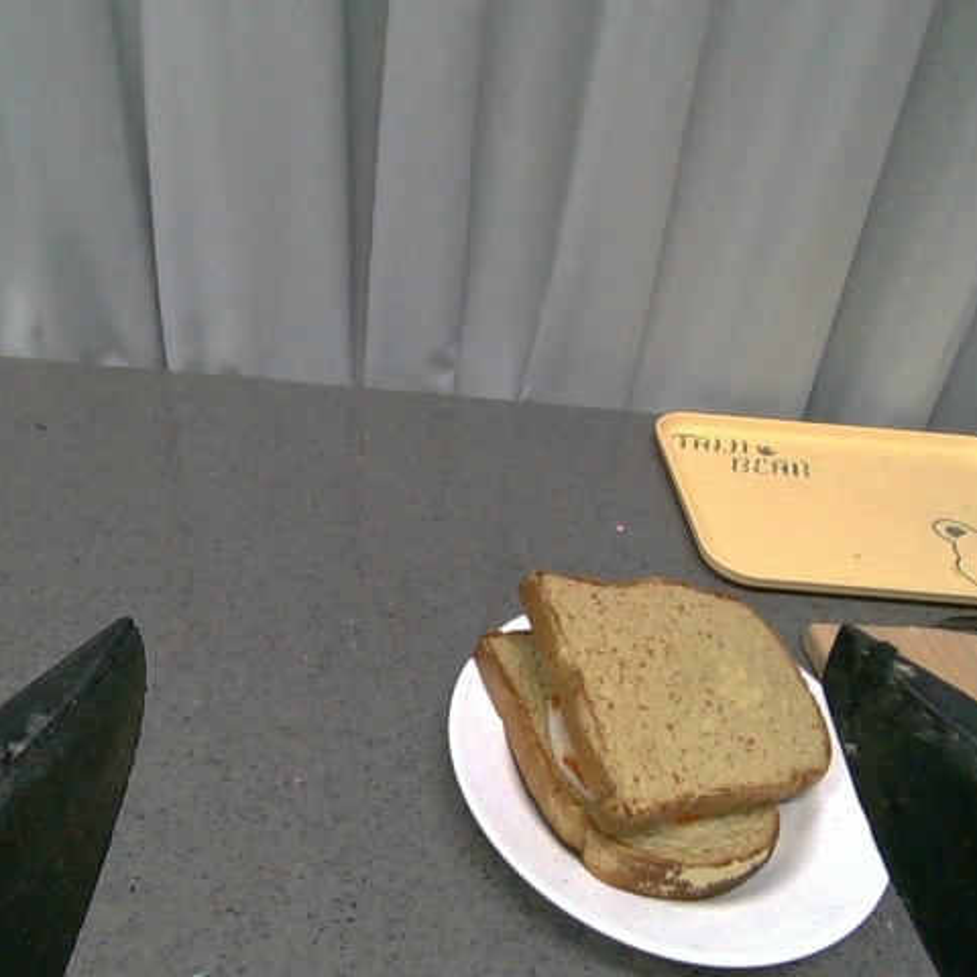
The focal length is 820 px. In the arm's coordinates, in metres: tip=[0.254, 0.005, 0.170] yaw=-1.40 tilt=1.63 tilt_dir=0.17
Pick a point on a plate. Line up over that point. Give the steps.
Plate: pixel (786, 896)
Where the gripper would land: below the picture
Offset right in the picture ≈ 0.153 m
Offset up in the picture ≈ 0.139 m
Picture right, in the arm's axes = (cos(yaw), sin(yaw)) = (cos(-1.40), sin(-1.40)) = (0.170, -0.985)
Picture up, in the arm's axes = (-sin(yaw), cos(yaw)) = (0.985, 0.170)
Move = offset right × picture right + offset up × picture up = 0.153 × (0.170, -0.985) + 0.139 × (0.985, 0.170) = (0.163, -0.127) m
Goal = tip + move = (0.254, 0.005) + (0.163, -0.127) = (0.417, -0.122) m
Length of the move = √(0.163² + (-0.127)²) = 0.207 m
Lined up before the move (within 0.02 m)? 0.207 ≥ 0.02, so no
